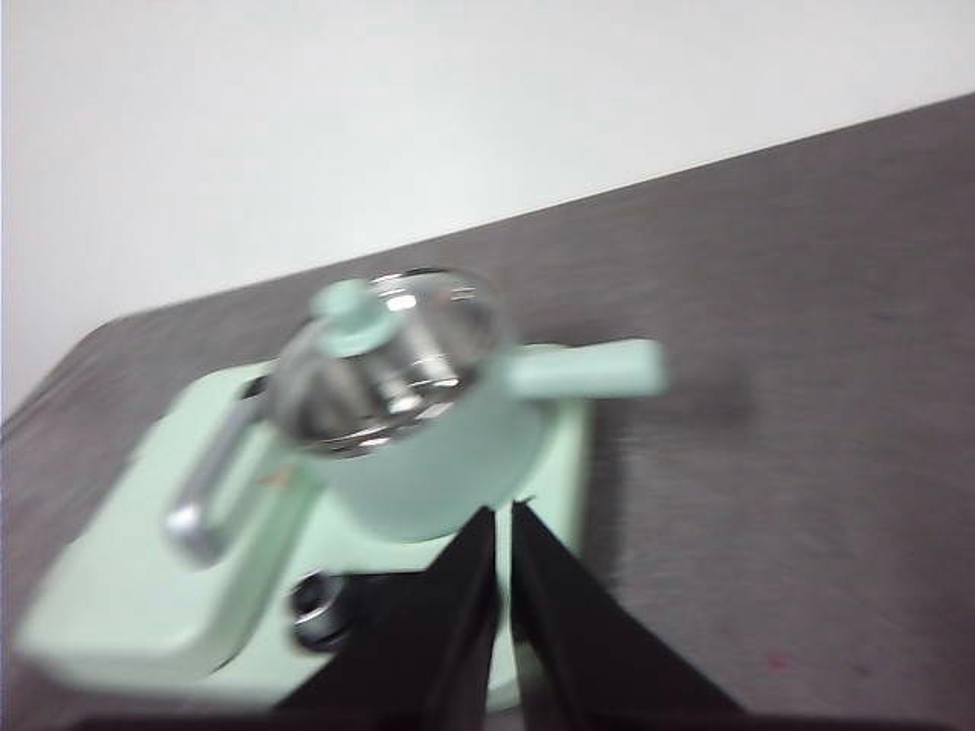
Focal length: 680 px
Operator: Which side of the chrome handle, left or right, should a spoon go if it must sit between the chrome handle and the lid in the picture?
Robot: Right.
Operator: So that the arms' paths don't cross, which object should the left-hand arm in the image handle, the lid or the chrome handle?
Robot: The chrome handle.
